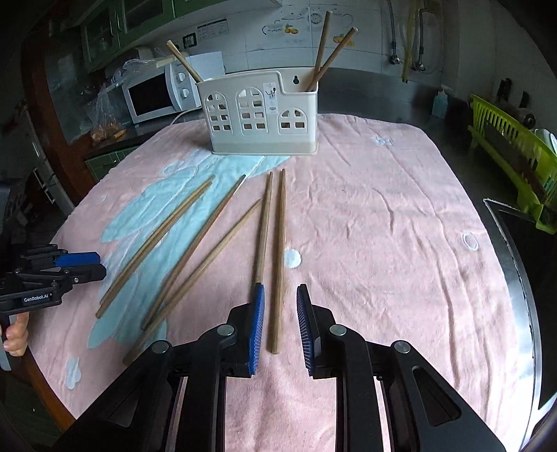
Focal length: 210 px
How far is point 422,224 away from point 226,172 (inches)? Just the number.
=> 11.2
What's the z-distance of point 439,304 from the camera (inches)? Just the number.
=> 5.9
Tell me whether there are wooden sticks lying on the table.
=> Yes, there are.
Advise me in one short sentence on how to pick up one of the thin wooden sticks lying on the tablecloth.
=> Grip the stick gently across its narrow width near the middle and lift it straight up so it stays balanced.
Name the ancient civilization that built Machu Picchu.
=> The Inca
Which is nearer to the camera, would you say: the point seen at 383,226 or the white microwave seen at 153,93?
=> point seen at 383,226
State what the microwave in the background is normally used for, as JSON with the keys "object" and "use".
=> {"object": "microwave", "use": "heating and cooking food"}
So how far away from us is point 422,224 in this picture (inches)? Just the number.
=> 8.4
